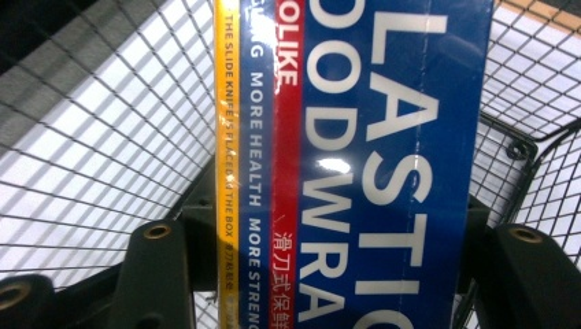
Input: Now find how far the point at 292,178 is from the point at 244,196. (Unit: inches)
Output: The distance is about 0.4 inches.
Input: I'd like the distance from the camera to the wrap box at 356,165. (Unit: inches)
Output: That's 2.1 inches.
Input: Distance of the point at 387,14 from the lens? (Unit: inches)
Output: That's 1.9 inches.
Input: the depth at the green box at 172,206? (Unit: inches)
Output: I don't see any green box in this image.
